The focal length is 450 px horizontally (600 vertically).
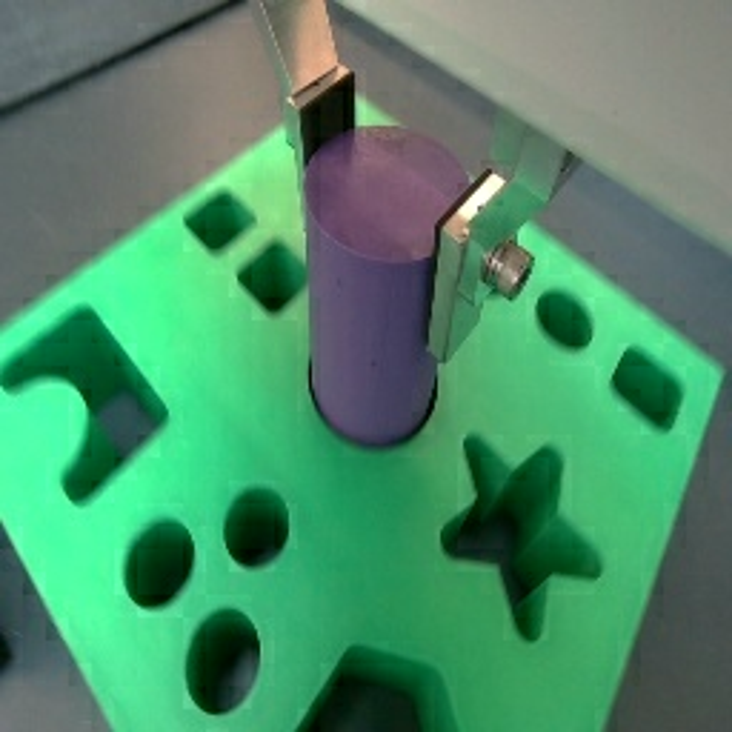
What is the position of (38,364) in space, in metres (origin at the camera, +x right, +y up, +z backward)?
(-0.129, 0.000, -0.178)

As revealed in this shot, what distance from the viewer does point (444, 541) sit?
0.521ft

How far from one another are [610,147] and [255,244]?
16.2cm

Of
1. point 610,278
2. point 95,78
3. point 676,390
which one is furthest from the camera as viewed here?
point 95,78

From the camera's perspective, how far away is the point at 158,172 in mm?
297

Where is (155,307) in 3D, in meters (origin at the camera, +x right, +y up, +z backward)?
(-0.084, 0.018, -0.184)

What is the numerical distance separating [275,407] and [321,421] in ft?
0.058

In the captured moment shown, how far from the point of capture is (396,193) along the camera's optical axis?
0.125m

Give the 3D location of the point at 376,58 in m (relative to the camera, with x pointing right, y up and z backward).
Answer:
(0.016, 0.198, -0.381)

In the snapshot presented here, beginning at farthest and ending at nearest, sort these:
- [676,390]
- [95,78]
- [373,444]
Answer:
1. [95,78]
2. [676,390]
3. [373,444]

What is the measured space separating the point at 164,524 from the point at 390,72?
33.1 centimetres

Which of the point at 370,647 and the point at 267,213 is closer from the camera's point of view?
the point at 370,647

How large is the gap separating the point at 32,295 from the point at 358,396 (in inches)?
8.22

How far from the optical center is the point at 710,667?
0.599ft

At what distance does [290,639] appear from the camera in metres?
0.132

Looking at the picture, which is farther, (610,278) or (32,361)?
(610,278)

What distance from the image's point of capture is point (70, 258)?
0.258 meters

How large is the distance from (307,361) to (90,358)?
0.328 feet

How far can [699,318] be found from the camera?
27.1 cm

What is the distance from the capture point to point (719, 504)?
0.216 metres

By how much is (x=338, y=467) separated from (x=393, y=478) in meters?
0.019

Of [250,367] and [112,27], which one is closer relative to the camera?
[250,367]

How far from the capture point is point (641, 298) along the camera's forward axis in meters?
0.275
